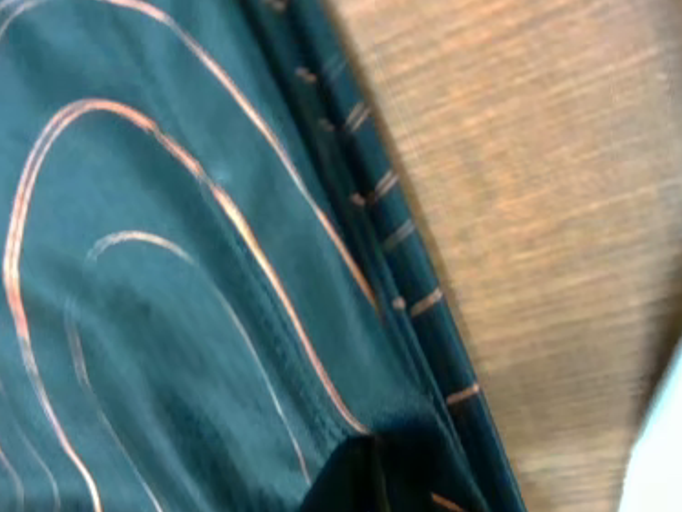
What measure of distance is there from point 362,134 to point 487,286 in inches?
1.06

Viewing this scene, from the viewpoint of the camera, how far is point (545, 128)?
73mm

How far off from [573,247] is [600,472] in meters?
0.037

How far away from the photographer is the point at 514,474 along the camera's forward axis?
91 millimetres

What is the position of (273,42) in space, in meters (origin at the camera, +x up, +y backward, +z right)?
(0.028, -0.079, -0.009)

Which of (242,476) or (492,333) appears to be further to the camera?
(242,476)

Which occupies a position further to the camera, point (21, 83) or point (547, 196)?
point (21, 83)

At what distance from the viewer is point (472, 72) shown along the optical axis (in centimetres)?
7.2

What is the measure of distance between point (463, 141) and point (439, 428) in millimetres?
43

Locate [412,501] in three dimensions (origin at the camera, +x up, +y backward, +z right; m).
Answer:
(-0.029, -0.070, 0.009)

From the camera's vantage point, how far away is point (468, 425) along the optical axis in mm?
89

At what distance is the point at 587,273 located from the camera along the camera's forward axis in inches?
3.06

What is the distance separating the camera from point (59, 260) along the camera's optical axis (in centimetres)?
11.3

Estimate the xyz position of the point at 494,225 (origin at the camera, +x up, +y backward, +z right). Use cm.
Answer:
(0.4, -7.9, 2.1)

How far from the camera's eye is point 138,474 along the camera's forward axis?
121mm

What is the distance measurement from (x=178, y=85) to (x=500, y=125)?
0.048 meters

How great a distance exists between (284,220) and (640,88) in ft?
0.164

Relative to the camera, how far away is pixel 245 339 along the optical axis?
0.099 m

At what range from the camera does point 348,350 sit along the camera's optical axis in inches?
3.54

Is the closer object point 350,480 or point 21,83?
point 350,480

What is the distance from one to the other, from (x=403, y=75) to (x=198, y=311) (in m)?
0.053
